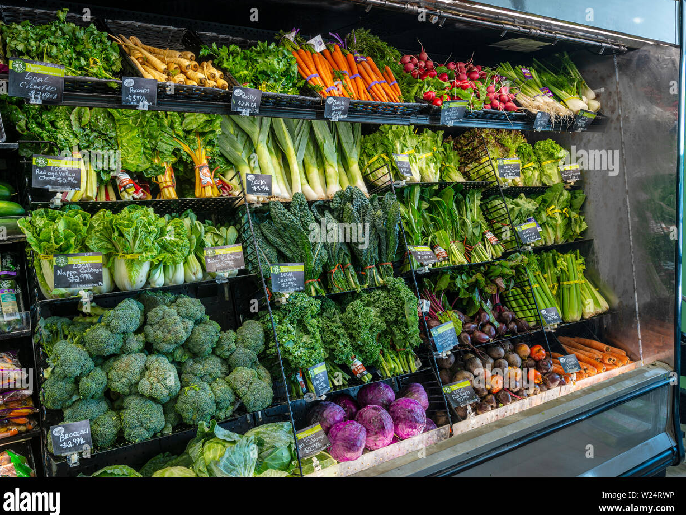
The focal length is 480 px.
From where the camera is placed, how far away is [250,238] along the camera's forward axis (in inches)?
103

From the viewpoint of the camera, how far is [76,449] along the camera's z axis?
1.88m

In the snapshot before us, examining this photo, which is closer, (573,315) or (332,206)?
(332,206)

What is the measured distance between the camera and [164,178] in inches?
95.7

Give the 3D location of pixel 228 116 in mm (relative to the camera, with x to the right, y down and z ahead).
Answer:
(-660, -813, 2762)

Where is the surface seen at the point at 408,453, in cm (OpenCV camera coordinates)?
(36, 106, 257)

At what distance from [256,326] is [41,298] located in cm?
97

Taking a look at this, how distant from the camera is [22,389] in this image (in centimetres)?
213

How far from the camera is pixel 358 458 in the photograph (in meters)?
2.44

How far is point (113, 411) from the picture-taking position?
6.67ft

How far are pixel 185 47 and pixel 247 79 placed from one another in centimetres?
48

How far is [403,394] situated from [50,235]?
7.01 ft

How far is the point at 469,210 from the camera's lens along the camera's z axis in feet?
11.8

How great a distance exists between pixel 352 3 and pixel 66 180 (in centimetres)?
163

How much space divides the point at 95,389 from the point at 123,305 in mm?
366

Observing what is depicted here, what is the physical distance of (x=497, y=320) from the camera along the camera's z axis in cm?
355

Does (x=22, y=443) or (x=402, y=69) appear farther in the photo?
(x=402, y=69)

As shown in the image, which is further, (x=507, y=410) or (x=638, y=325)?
(x=638, y=325)

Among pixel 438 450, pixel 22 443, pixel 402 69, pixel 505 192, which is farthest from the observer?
pixel 505 192

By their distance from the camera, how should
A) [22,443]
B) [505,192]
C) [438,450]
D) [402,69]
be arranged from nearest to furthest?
[22,443] < [438,450] < [402,69] < [505,192]

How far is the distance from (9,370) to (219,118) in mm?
1537

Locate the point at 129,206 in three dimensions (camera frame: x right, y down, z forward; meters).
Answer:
(-0.97, -0.23, 2.17)

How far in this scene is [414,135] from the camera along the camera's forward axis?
333 centimetres
